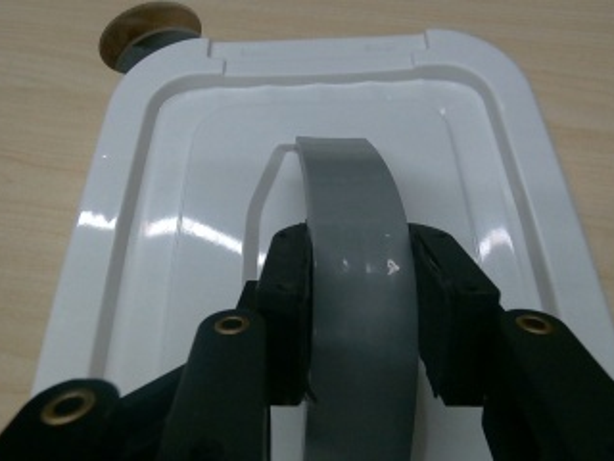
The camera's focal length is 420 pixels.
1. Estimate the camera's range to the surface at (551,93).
0.170 m
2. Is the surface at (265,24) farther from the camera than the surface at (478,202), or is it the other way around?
the surface at (265,24)
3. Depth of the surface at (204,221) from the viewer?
0.150 m
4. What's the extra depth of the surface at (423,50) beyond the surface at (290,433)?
0.077 m
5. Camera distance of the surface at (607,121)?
0.162 m
